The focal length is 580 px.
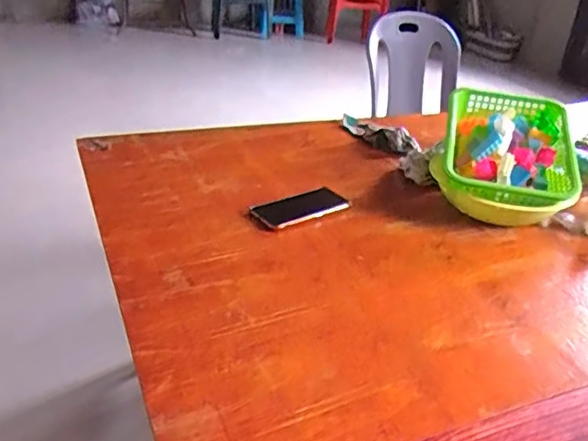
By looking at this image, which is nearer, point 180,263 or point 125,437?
point 180,263

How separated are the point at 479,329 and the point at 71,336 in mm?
1348

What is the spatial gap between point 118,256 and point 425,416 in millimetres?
476

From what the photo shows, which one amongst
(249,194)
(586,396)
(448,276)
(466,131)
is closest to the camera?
(586,396)

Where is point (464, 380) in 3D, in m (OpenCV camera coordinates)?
(0.192, 0.181, 0.641)

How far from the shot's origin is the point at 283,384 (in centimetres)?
62.3

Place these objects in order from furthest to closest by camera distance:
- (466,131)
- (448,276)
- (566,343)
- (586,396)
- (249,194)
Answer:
(466,131)
(249,194)
(448,276)
(566,343)
(586,396)

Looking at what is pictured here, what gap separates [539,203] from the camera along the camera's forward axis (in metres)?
0.938

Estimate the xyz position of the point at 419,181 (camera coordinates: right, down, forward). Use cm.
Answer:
(24.3, -7.5, 112.6)

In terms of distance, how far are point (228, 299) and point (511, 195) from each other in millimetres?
499

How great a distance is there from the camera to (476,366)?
0.664m

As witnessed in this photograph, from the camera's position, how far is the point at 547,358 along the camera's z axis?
687mm

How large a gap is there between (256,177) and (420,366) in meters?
0.541

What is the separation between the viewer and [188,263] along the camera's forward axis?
0.839 metres

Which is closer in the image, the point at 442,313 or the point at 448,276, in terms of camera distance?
the point at 442,313

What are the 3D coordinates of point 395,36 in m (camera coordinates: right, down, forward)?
(0.345, -0.626, 2.001)

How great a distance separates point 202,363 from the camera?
650mm

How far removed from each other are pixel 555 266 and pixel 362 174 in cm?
42.6

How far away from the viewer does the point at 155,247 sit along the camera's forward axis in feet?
2.819

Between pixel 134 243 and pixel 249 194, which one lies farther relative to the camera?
pixel 249 194

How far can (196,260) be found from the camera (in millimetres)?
845

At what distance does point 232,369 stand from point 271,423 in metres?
0.088

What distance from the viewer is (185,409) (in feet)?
1.941
